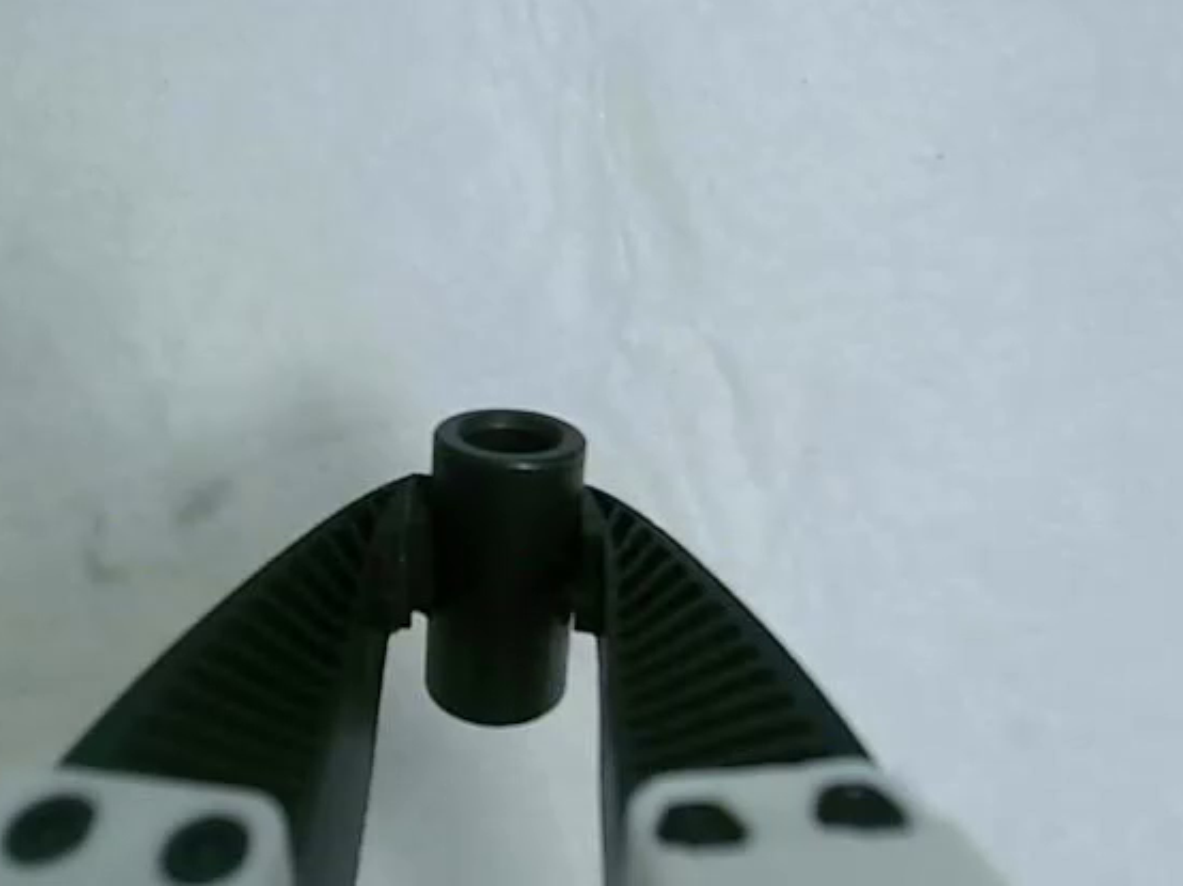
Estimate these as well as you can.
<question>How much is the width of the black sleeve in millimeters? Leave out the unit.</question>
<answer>20</answer>
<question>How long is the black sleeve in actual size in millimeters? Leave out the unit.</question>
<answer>43</answer>
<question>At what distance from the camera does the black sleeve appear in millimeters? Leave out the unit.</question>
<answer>123</answer>
